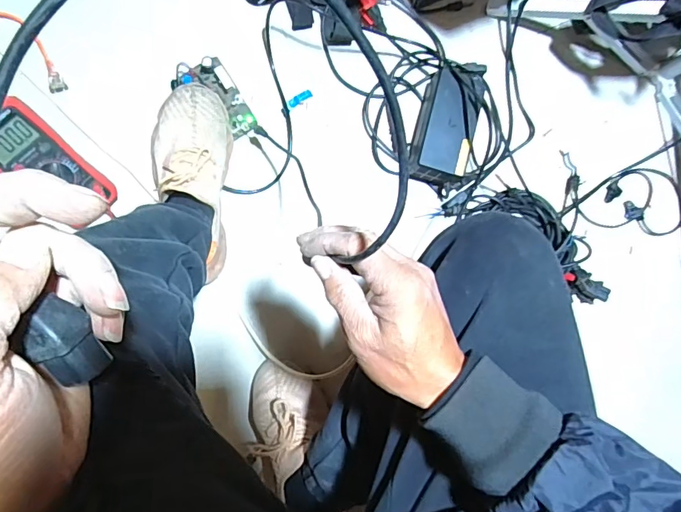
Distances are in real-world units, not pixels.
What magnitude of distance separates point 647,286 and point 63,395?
894 millimetres

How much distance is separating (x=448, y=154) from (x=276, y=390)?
0.442 meters

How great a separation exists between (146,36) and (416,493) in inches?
29.33

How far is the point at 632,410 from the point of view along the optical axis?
0.886 metres

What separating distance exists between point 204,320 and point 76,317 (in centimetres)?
55.8

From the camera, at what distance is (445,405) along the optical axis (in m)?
0.311

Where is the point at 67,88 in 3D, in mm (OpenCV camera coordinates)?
(-425, -261, 722)

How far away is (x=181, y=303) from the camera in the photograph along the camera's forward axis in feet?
1.129

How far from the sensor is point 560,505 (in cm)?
28.1

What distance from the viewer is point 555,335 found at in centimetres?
38.5

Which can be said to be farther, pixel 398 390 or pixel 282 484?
pixel 282 484

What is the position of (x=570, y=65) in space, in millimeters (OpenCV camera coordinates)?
(398, -329, 802)

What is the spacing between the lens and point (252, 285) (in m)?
0.749

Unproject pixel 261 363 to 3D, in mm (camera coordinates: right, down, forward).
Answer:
(-127, 173, 745)

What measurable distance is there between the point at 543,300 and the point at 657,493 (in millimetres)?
151

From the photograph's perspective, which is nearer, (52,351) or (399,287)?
(52,351)

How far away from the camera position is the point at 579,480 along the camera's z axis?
0.926ft

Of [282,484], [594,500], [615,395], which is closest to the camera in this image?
[594,500]

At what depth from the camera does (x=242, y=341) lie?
74.8 centimetres

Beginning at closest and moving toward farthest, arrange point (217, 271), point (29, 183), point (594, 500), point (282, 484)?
point (29, 183) → point (594, 500) → point (282, 484) → point (217, 271)

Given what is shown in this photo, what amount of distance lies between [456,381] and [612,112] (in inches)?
27.42

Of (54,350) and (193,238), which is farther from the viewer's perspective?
(193,238)

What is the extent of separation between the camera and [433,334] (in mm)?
312
